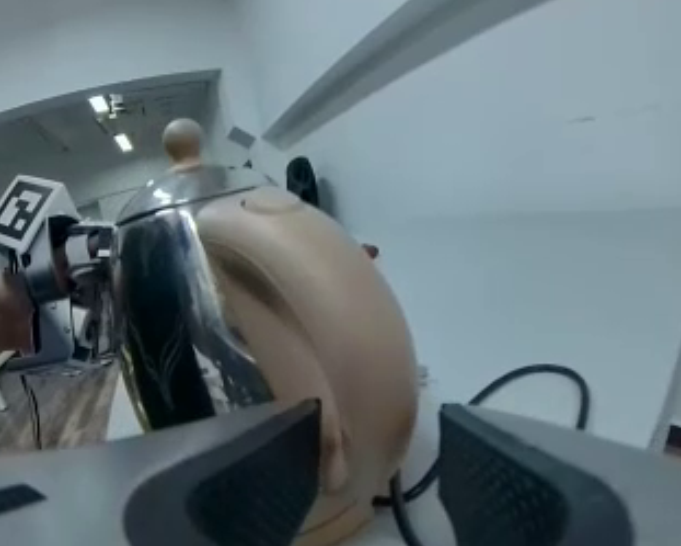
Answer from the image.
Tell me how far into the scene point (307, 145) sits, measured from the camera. Around 2101 millimetres
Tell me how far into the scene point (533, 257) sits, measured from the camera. Around 520 millimetres
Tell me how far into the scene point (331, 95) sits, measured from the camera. Around 1650 millimetres
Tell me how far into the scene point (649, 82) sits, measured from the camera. Around 477 millimetres
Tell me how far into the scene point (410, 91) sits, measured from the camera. Around 1156 millimetres
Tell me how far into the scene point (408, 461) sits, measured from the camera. Around 206 millimetres
